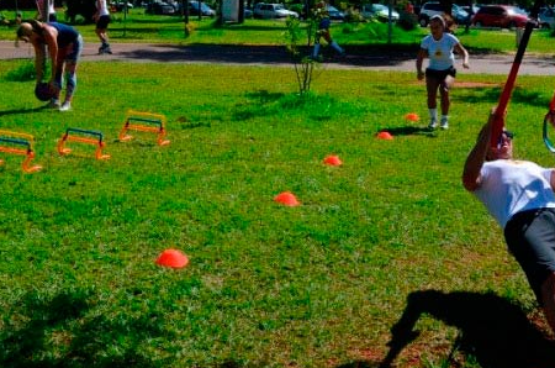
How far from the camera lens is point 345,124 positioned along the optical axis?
11952mm

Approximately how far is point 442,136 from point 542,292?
270 inches

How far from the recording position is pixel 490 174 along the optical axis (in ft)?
16.3

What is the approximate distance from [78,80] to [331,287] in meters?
13.0

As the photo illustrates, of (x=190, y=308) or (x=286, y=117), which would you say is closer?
(x=190, y=308)

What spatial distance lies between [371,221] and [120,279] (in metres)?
2.33

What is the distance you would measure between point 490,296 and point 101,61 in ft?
63.1

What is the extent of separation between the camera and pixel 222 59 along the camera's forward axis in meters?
24.4

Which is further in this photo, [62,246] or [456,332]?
[62,246]

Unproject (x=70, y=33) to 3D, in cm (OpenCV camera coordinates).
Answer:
(-309, -225, 1205)

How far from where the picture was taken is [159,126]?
423 inches

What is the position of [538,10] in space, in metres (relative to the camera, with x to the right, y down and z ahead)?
(1.31, -0.87, 3.95)

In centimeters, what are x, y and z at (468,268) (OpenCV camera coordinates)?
(138, 61, 582)

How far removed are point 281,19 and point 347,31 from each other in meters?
48.6

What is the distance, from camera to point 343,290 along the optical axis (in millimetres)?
5362

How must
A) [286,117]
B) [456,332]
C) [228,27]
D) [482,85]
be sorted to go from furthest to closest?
1. [228,27]
2. [482,85]
3. [286,117]
4. [456,332]

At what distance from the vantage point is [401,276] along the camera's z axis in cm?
563

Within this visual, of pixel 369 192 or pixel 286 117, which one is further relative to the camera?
pixel 286 117

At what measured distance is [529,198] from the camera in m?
4.77

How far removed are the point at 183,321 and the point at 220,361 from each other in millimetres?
555

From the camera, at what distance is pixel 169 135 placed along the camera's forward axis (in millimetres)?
10883

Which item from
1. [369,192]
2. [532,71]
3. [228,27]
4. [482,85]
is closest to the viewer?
[369,192]

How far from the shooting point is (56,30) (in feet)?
38.8
